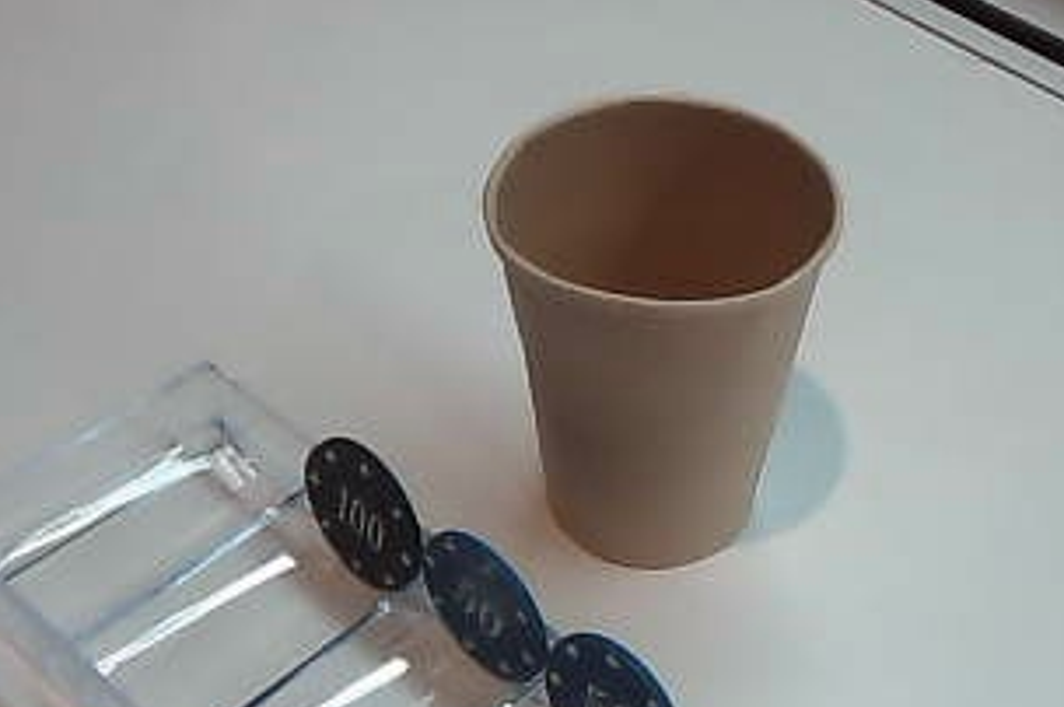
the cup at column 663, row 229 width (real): 6 cm
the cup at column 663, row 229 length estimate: 11 cm
